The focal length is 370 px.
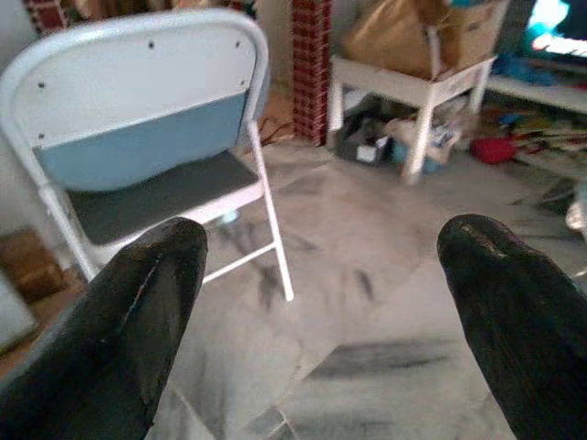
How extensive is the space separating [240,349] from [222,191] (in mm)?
416

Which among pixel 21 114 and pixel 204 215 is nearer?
pixel 21 114

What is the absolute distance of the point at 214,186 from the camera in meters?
0.800

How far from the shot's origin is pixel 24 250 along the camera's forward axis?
0.909 metres

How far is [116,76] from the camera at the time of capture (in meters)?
0.532

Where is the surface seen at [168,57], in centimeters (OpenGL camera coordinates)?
(-18.7, 23.7, -55.4)

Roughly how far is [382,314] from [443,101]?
814 mm

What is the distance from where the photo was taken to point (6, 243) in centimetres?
93.3

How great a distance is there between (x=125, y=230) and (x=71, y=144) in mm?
178

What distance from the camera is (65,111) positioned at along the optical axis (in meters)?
0.535

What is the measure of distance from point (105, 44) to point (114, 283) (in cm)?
52.6

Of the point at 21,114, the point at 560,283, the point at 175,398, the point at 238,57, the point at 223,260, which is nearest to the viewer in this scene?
the point at 560,283

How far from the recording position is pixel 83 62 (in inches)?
19.22

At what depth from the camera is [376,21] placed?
126.0 centimetres

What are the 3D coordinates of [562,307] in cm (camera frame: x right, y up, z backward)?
(4.5, -1.5, -6.2)

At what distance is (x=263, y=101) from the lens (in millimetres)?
815

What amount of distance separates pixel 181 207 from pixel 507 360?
2.389ft

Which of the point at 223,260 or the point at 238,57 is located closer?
the point at 238,57

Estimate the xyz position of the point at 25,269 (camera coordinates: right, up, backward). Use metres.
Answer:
(-0.625, -0.125, -0.862)

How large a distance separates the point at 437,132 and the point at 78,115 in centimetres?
121.4

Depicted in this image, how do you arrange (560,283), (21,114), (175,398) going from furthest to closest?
1. (175,398)
2. (21,114)
3. (560,283)

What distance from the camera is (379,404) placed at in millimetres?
830

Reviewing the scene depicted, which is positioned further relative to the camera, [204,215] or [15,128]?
[204,215]
